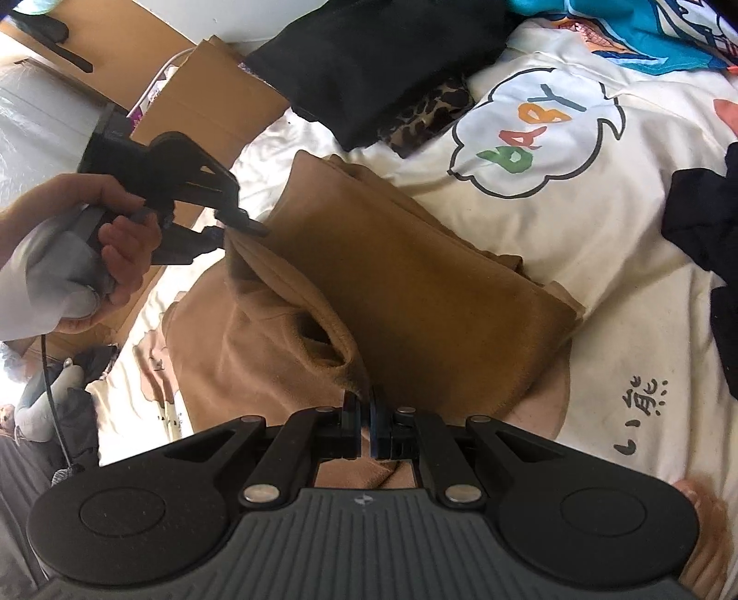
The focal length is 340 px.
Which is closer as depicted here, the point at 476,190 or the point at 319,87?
the point at 476,190

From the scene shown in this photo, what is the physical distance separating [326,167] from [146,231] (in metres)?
0.174

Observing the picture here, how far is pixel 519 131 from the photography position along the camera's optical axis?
0.228 meters

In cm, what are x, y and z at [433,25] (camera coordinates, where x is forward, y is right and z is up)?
(25.0, 6.3, 29.6)

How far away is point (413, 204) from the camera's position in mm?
250

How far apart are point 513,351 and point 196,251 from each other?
0.275 meters

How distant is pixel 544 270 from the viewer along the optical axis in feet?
0.634

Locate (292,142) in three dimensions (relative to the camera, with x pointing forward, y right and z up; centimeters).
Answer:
(42.0, -10.8, 23.8)

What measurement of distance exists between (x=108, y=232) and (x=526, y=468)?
0.240m

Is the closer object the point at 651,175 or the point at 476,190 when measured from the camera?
the point at 651,175

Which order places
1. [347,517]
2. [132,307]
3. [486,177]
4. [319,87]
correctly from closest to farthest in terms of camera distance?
[347,517], [486,177], [319,87], [132,307]

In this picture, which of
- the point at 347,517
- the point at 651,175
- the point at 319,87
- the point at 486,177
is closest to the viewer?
the point at 347,517

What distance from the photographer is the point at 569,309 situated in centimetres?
15.3

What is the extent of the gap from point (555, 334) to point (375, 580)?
15.2 cm

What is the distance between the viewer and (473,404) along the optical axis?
0.171 meters

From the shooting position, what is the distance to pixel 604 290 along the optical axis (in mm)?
154

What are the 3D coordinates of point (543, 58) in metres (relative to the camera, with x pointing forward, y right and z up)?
(0.236, 0.170, 0.255)

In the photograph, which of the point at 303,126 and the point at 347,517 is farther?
the point at 303,126

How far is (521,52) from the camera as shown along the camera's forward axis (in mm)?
251

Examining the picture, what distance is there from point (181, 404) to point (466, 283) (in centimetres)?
37.2

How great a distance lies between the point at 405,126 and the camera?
0.935 feet

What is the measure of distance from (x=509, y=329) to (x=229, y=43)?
577 millimetres

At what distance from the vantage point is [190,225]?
24.18 inches
